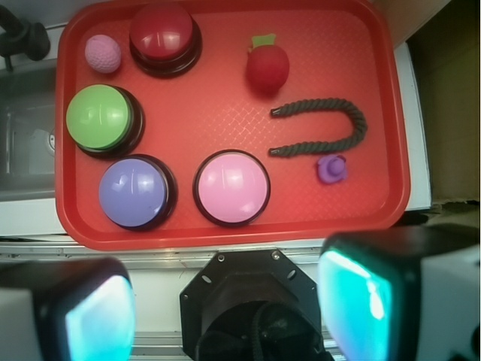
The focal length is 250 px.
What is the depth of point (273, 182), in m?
0.288
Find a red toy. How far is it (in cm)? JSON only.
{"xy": [267, 68], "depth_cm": 26.2}
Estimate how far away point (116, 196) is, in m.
0.249
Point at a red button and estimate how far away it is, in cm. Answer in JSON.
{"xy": [162, 30], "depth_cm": 26.3}
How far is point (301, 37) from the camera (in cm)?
29.8
